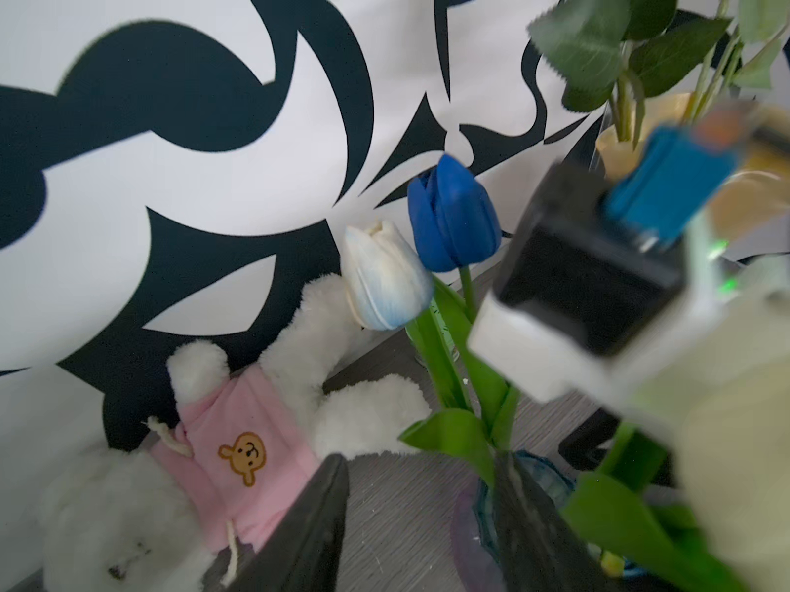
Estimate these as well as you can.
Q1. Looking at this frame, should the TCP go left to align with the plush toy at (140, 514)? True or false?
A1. True.

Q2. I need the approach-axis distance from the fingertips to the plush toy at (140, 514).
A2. Roughly 0.082 m.

